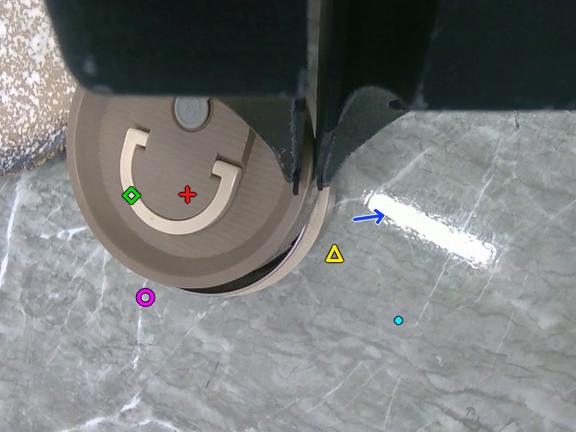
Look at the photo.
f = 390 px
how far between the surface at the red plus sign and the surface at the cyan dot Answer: 0.137 m
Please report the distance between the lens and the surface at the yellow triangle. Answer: 0.226 m
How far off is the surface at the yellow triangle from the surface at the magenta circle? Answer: 0.135 m
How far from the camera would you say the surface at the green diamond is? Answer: 0.172 m
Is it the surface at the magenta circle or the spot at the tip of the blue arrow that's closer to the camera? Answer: the spot at the tip of the blue arrow
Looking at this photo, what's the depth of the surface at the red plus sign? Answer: 0.164 m
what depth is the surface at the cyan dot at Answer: 0.219 m
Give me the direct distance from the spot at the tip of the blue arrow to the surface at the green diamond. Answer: 0.130 m
